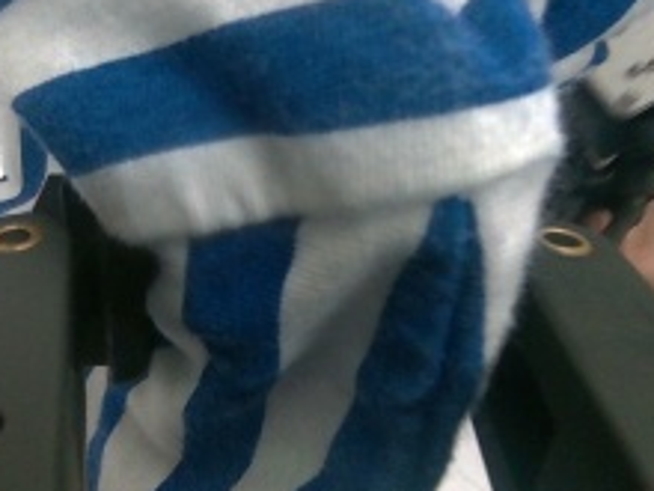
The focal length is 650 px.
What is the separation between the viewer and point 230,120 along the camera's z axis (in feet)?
0.224

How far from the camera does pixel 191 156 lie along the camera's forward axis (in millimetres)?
68

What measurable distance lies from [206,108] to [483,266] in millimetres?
33

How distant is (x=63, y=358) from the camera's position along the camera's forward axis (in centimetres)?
6.0

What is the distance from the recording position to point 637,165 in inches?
11.63

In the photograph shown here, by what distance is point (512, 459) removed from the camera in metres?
0.080

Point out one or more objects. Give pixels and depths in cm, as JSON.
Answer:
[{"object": "striped cloth", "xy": [292, 144], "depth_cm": 6.7}]

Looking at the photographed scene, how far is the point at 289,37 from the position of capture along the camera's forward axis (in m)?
0.063

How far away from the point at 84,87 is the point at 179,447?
0.051 metres

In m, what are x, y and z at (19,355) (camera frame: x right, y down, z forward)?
(-0.030, 0.011, 0.059)

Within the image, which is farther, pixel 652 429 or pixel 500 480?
pixel 500 480

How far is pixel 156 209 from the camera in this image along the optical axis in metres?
0.070

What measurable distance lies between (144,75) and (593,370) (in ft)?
0.175

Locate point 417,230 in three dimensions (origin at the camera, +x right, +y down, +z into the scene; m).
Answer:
(0.009, -0.002, 0.069)

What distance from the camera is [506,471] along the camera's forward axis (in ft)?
0.268

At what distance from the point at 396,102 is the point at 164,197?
2.7cm
